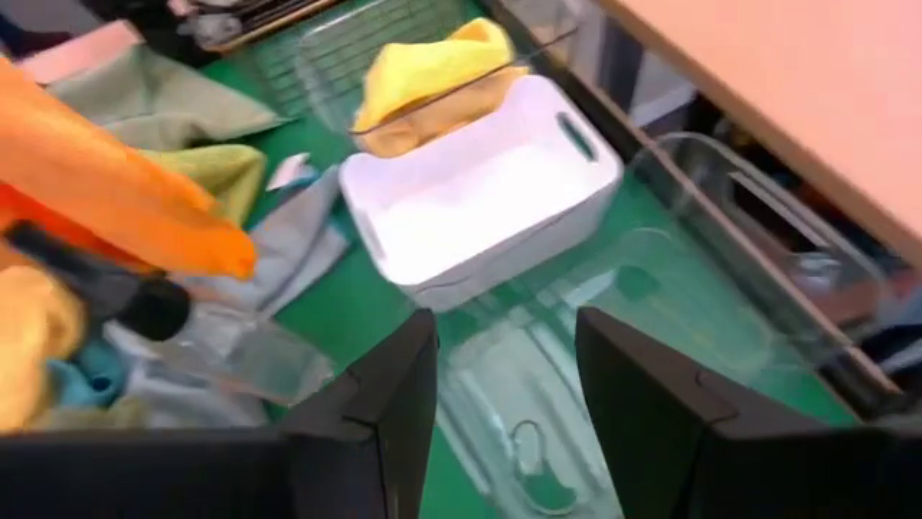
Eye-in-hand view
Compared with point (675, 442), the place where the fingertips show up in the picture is higher.
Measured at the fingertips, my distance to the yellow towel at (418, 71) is 353 mm.
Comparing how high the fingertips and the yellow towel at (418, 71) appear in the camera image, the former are lower.
